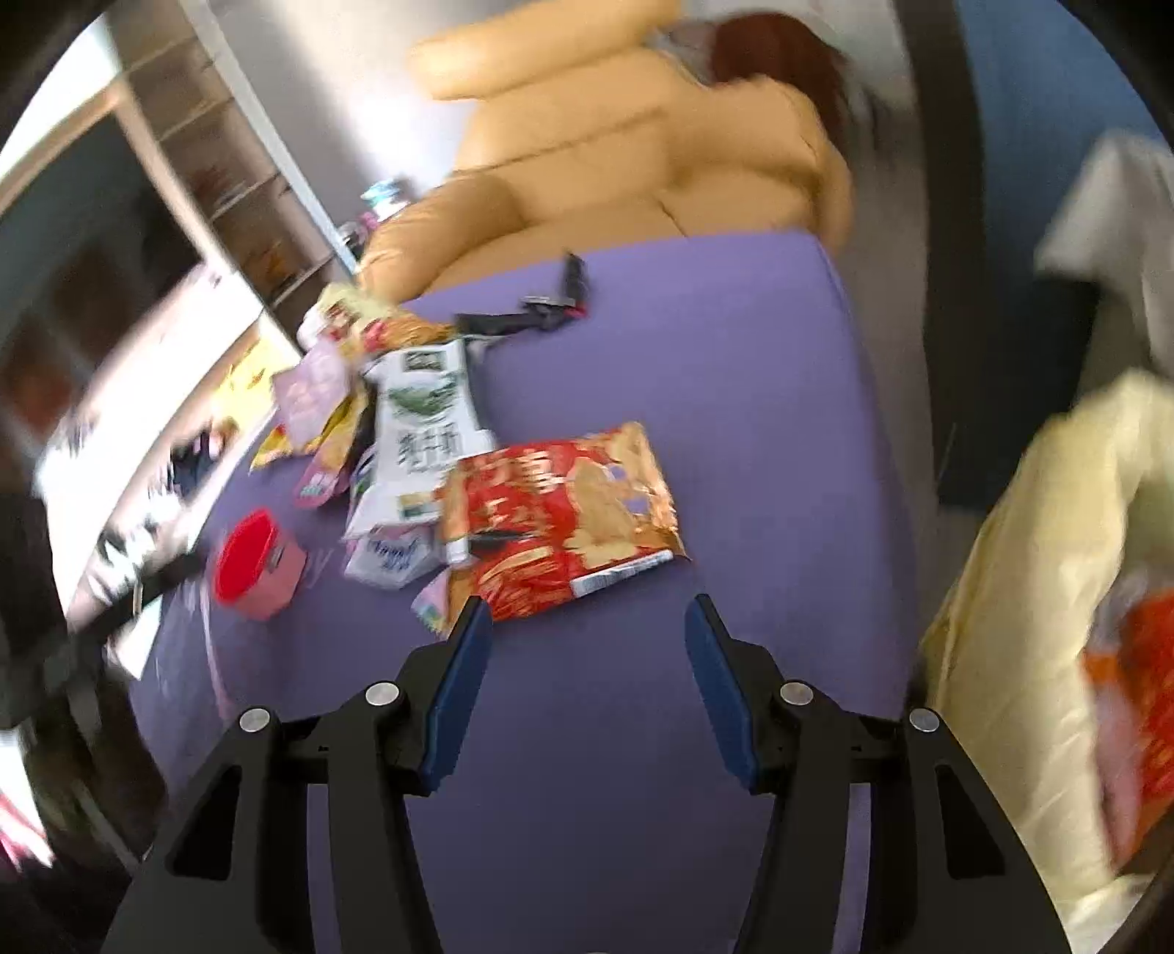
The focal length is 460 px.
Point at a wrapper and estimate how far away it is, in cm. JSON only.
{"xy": [540, 525], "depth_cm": 15.7}
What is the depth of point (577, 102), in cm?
70.0
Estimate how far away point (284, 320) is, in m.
1.462
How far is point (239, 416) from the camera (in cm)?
139.1
